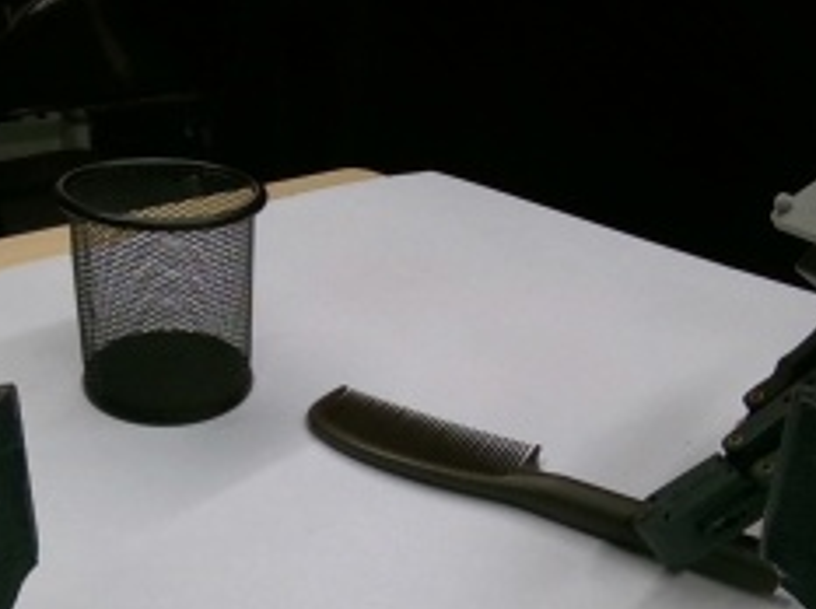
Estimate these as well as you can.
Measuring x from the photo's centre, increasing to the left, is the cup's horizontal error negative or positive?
Positive.
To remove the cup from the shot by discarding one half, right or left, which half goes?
Left.
